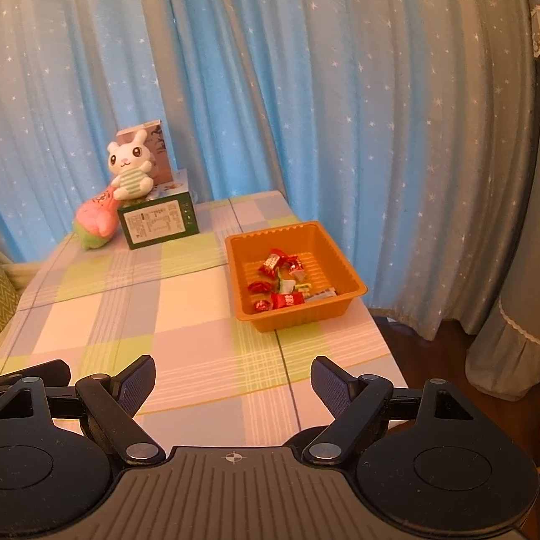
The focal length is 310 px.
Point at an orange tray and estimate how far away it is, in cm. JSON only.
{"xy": [328, 267], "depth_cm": 61.0}
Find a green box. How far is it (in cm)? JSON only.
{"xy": [161, 216], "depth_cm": 81.2}
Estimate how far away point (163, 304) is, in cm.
63.6
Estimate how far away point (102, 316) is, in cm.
63.6
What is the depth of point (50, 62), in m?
0.803
